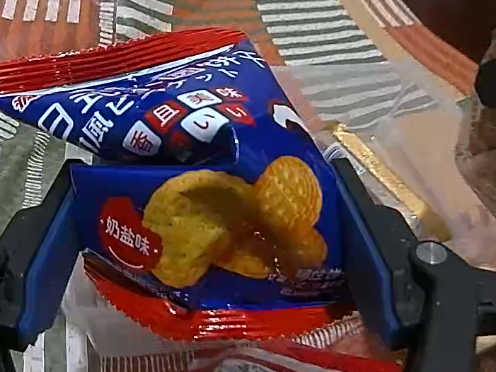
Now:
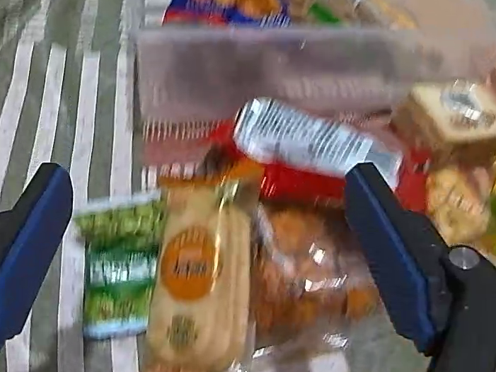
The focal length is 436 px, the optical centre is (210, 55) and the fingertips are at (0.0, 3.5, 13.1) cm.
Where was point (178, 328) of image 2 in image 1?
out of view
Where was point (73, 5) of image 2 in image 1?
[11, 195]
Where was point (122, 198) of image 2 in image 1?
out of view
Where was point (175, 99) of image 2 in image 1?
[132, 343]
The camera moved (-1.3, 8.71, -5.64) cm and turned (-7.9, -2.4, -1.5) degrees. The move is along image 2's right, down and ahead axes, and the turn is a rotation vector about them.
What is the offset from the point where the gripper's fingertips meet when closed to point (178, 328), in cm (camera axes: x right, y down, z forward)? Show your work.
In image 1: out of view, so can't triangulate
Estimated depth ≈ 14.0 cm
Right of the camera ≈ -1.2 cm
Down from the camera ≈ 10.3 cm
From the fingertips = (right, down, depth) − fingertips = (-1.2, 10.3, 14.0) − (0.0, 3.5, 13.1) = (-1.2, 6.8, 0.9) cm
Between the fingers? no
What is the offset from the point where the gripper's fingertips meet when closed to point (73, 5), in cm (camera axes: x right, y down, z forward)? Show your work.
In image 1: (11, 195)
Lens distortion: too large to triangulate
Estimated depth ≈ 31.3 cm
Right of the camera ≈ -10.2 cm
Down from the camera ≈ -3.8 cm
From the fingertips = (right, down, depth) − fingertips = (-10.2, -3.8, 31.3) − (0.0, 3.5, 13.1) = (-10.2, -7.3, 18.2) cm
Between the fingers? no
